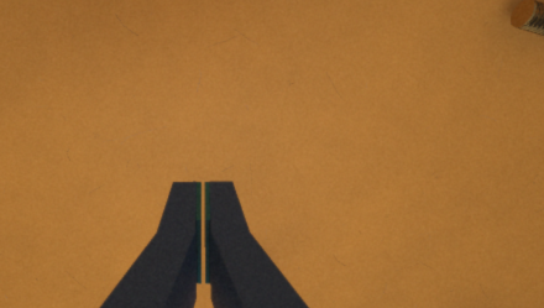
Between point (471, 224) and point (10, 74), the greater distance from the camera belongs to point (471, 224).
A straight line from point (203, 296) to point (213, 40) would be 143 mm long.
Looking at point (203, 296) and point (213, 40), what sits nearer the lens is point (213, 40).
Of point (529, 124) and point (204, 41), the one nearer the lens is point (204, 41).
The camera's distance to point (524, 156) comes out to 243 mm.
